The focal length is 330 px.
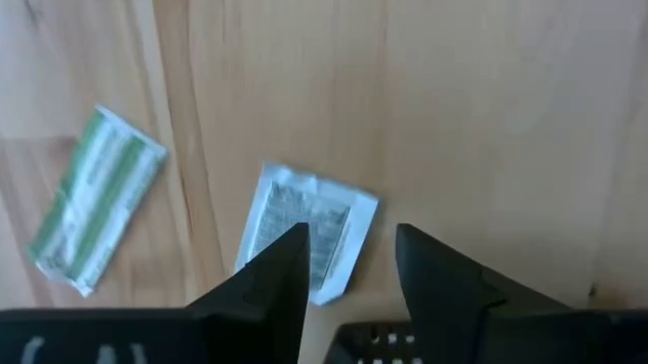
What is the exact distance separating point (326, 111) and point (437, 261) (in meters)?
0.078

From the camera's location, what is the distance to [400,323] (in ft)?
0.483

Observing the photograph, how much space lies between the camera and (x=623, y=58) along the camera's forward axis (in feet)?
0.394

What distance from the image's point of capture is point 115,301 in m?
0.165

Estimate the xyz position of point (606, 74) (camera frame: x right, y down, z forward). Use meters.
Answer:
(0.105, -0.040, 0.122)

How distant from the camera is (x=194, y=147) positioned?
141 millimetres

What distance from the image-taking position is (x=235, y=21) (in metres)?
0.127

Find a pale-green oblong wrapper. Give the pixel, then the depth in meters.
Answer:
[94, 198], 0.150 meters

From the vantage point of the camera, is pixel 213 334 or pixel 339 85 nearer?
pixel 213 334

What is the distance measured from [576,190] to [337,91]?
0.105 meters

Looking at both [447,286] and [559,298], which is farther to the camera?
[559,298]

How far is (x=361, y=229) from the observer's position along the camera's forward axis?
0.144 metres

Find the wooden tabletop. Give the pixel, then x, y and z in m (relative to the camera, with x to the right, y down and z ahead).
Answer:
[488,120], at (0.064, -0.024, 0.129)

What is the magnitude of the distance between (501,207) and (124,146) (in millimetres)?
163

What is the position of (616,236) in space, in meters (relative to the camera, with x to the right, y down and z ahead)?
(0.123, 0.023, 0.137)

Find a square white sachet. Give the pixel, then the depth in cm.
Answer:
(326, 228), 14.5 cm

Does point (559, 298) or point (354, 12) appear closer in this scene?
point (354, 12)

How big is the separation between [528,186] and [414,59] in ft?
0.228

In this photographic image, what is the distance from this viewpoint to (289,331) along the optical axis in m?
0.075

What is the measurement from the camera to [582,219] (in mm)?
136
